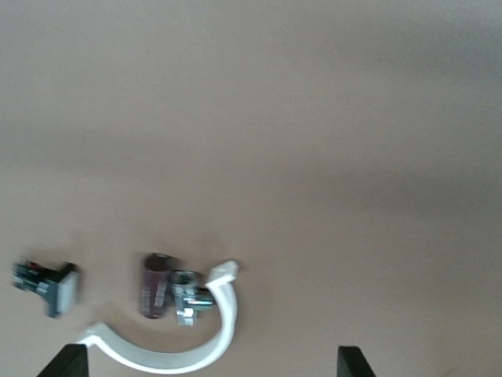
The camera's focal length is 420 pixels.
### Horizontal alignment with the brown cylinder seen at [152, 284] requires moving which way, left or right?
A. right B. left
B. left

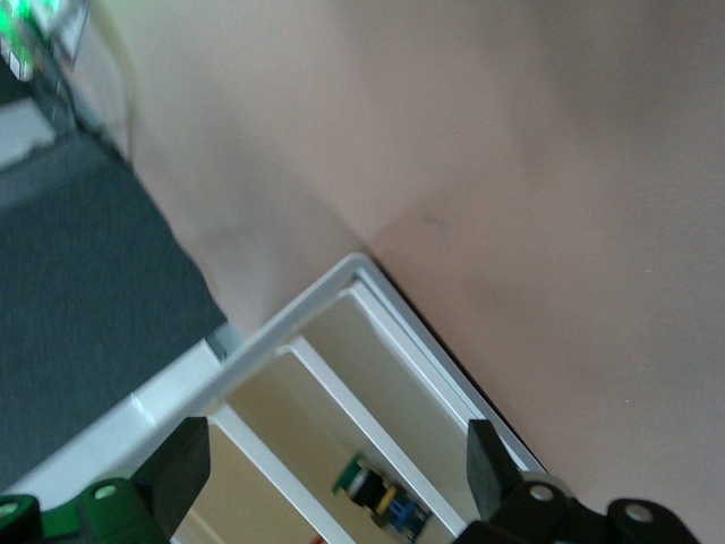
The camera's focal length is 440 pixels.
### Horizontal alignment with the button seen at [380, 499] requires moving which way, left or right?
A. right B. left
A. right

